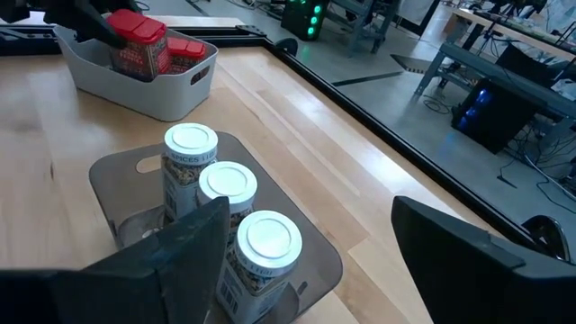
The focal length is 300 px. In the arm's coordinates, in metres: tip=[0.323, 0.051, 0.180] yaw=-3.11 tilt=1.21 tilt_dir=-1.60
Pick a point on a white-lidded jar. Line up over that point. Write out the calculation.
White-lidded jar: pixel (191, 139)
Spot straight below the gripper: below the picture
Offset right in the picture ≈ -0.079 m
Offset up in the picture ≈ 0.131 m
Picture right, in the arm's axes = (cos(yaw), sin(yaw)) = (cos(-3.11), sin(-3.11)) = (-1.000, -0.032)
Picture up, in the arm's axes = (-sin(yaw), cos(yaw)) = (0.032, -1.000)
Move = offset right * picture right + offset up * picture up = -0.079 * (-1.000, -0.032) + 0.131 * (0.032, -1.000) = (0.083, -0.128) m
New position = tip + move = (0.323, 0.051) + (0.083, -0.128) = (0.406, -0.077) m
Distance to move = sqrt(0.083^2 + (-0.128)^2) = 0.153 m
Lined up already (within 0.02 m)? 0.153 >= 0.02, so no
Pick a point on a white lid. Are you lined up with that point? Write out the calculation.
White lid: pixel (268, 238)
Spot straight below the gripper: below the picture
Offset right in the picture ≈ -0.008 m
Offset up in the picture ≈ 0.044 m
Picture right, in the arm's axes = (cos(yaw), sin(yaw)) = (cos(-3.11), sin(-3.11)) = (-1.000, -0.032)
Picture up, in the arm's axes = (-sin(yaw), cos(yaw)) = (0.032, -1.000)
Move = offset right * picture right + offset up * picture up = -0.008 * (-1.000, -0.032) + 0.044 * (0.032, -1.000) = (0.009, -0.044) m
New position = tip + move = (0.323, 0.051) + (0.009, -0.044) = (0.332, 0.007) m
Distance to move = sqrt(0.009^2 + (-0.044)^2) = 0.045 m
Lined up (within 0.02 m)? 0.045 >= 0.02, so no
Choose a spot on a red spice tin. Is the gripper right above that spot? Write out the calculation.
Red spice tin: pixel (140, 61)
Spot straight below the gripper: below the picture
Offset right in the picture ≈ -0.187 m
Offset up in the picture ≈ 0.303 m
Picture right, in the arm's axes = (cos(yaw), sin(yaw)) = (cos(-3.11), sin(-3.11)) = (-1.000, -0.032)
Picture up, in the arm's axes = (-sin(yaw), cos(yaw)) = (0.032, -1.000)
Move = offset right * picture right + offset up * picture up = -0.187 * (-1.000, -0.032) + 0.303 * (0.032, -1.000) = (0.197, -0.297) m
New position = tip + move = (0.323, 0.051) + (0.197, -0.297) = (0.520, -0.246) m
Distance to move = sqrt(0.197^2 + (-0.297)^2) = 0.356 m
Lined up (within 0.02 m)? 0.356 >= 0.02, so no
